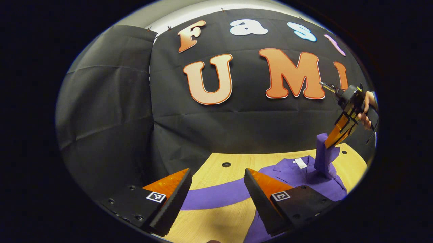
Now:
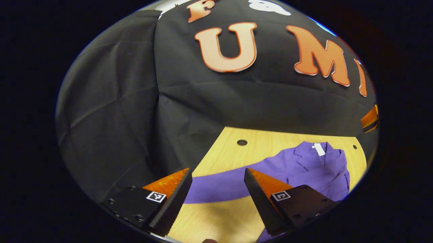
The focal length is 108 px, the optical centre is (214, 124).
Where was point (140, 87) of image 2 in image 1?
[138, 115]
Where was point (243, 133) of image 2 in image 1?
[227, 157]
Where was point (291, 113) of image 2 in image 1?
[269, 135]
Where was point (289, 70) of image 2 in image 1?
[261, 97]
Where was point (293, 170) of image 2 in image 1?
hidden
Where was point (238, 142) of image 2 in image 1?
[223, 164]
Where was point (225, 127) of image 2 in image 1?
[212, 153]
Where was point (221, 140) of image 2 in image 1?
[208, 163]
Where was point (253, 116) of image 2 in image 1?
[235, 141]
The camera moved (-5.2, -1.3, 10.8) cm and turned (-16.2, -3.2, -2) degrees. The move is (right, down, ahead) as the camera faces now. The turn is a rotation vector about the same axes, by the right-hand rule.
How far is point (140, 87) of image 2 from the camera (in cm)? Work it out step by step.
Same point in image 1: (138, 115)
Lens distortion: too large to triangulate
Depth ≈ 49.3 cm
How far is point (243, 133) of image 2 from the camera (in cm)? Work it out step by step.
Same point in image 1: (227, 157)
Lens distortion: too large to triangulate
Depth ≈ 69.4 cm
